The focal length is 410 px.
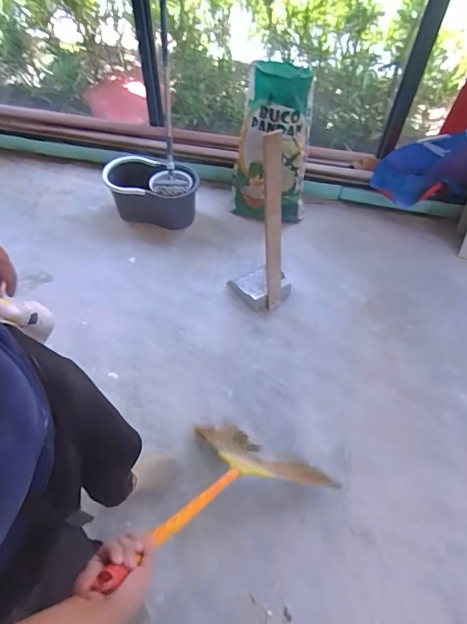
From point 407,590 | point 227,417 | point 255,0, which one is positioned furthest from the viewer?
point 255,0

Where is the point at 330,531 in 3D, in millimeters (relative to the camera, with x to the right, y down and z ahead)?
(283, 640, 1198)

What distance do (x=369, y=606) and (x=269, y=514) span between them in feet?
1.14

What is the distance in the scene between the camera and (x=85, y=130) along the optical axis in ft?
7.10

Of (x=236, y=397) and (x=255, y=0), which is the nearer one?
(x=236, y=397)

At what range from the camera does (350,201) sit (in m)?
2.01

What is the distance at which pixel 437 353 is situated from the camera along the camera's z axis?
1.53m

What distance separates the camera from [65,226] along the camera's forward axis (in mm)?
1936

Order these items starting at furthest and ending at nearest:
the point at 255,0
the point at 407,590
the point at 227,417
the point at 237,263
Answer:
the point at 255,0 → the point at 237,263 → the point at 227,417 → the point at 407,590

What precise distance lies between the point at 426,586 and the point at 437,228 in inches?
56.97

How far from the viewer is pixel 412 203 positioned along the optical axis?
76.23 inches

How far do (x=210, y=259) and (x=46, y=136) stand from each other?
3.932 ft

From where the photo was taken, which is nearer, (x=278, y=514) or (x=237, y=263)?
(x=278, y=514)

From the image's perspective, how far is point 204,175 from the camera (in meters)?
2.12

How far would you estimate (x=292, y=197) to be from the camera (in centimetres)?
183.8

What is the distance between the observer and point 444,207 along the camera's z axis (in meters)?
1.89

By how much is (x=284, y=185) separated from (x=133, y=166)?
2.457ft

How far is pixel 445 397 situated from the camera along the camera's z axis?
4.811 feet

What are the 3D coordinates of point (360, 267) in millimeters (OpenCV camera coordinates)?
(569, -197, 1829)

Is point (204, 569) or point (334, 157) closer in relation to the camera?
point (204, 569)

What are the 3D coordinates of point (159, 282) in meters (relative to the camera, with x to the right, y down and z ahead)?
(-0.325, -0.130, 1.787)

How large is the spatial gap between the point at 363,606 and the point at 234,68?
7.960ft

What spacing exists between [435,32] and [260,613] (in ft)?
6.27
